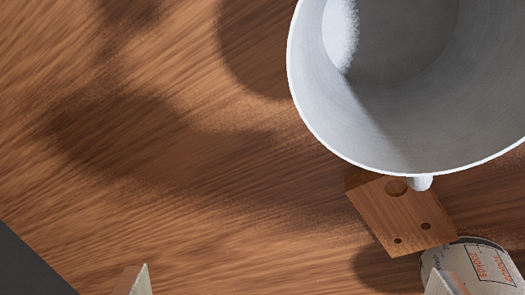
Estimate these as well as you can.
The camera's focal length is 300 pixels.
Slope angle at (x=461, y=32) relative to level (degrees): 86
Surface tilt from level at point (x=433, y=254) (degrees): 90
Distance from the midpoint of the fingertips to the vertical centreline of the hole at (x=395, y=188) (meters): 0.080
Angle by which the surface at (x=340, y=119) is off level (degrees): 89
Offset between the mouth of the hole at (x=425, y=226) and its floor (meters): 0.007
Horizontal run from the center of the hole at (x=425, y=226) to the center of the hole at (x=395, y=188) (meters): 0.045
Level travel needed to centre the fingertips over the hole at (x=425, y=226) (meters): 0.125
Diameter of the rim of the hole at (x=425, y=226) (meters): 0.008
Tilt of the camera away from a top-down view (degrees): 32
